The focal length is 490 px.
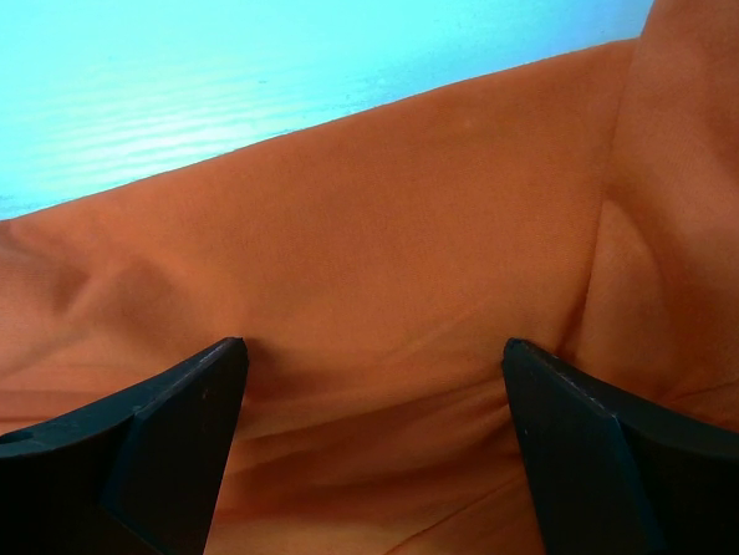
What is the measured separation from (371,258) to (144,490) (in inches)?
3.16

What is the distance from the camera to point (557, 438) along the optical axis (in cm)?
10.2

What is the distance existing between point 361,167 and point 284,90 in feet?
0.121

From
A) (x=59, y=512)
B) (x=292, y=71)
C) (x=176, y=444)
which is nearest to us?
(x=59, y=512)

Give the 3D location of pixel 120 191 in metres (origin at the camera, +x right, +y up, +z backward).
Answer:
(-0.075, 0.026, -0.147)

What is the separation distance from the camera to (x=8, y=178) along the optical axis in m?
0.158

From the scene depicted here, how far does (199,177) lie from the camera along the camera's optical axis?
0.144m

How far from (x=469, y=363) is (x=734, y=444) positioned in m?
0.075

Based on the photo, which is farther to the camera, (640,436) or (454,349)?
(454,349)

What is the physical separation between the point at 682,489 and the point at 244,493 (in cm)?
12.0

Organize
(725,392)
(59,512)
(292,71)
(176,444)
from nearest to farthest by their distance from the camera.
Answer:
1. (59,512)
2. (176,444)
3. (725,392)
4. (292,71)

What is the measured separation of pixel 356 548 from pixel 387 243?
8.8 centimetres

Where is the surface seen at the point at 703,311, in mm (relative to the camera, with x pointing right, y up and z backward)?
(85, -9, -123)

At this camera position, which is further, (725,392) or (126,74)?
(126,74)

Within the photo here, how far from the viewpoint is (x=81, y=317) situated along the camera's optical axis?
0.465 feet

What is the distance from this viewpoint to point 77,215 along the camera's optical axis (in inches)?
5.82

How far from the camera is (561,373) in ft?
0.351

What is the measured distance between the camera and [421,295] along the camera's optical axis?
5.47 inches

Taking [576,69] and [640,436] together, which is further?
[576,69]

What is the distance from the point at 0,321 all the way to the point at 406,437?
12.4 cm

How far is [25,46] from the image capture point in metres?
0.155

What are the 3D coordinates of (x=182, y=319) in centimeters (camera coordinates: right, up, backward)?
(-5.5, -1.2, -14.4)

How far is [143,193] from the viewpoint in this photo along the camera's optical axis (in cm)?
14.6
